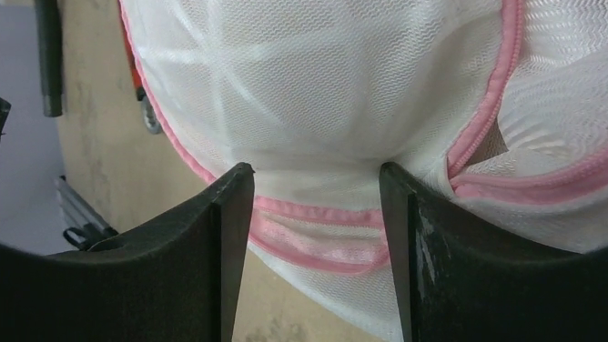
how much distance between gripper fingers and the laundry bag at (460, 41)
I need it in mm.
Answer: 71 mm
